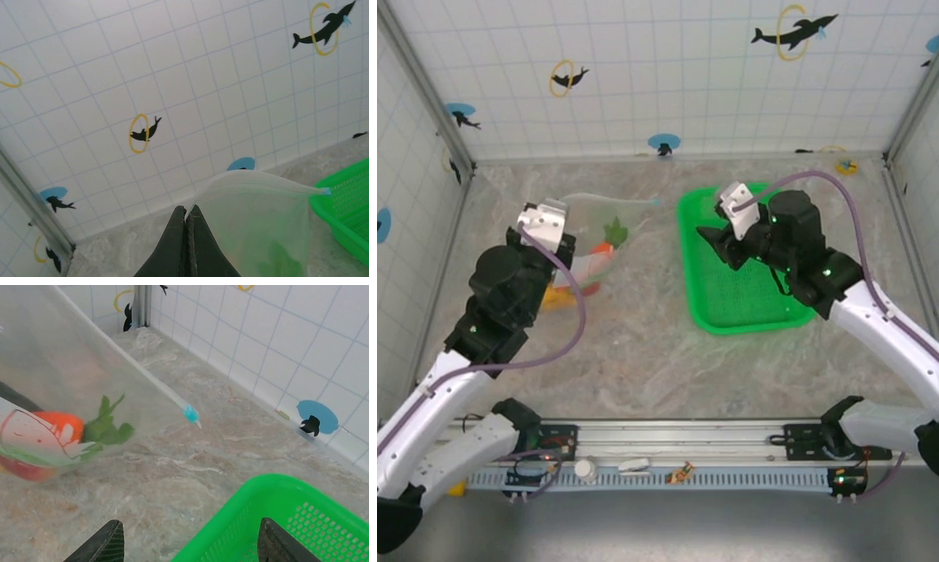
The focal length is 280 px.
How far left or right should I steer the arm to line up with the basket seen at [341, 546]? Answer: Right: 7.5 inches
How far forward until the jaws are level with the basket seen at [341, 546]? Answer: 7.2 inches
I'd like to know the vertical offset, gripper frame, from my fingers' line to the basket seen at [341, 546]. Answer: Down: 8.2 inches
